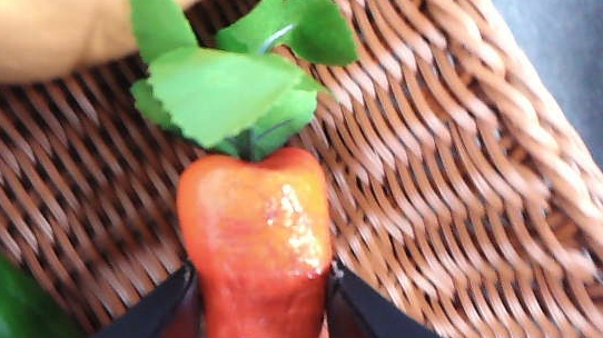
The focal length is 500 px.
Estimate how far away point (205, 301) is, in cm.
11.9
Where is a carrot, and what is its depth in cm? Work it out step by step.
Pixel: (256, 271)
Edge pixels: (204, 304), (325, 292)
Size in pixels = sqrt((325 - 204)**2 + (304 - 292)**2) = 122 px
True size ~ 2.8 cm
Depth = focal length * true size / size in pixels = 500 * 2.8 / 122 = 11.5 cm
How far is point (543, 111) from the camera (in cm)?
11.8
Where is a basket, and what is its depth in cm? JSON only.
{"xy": [476, 184], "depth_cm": 13.3}
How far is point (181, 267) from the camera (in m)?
0.123
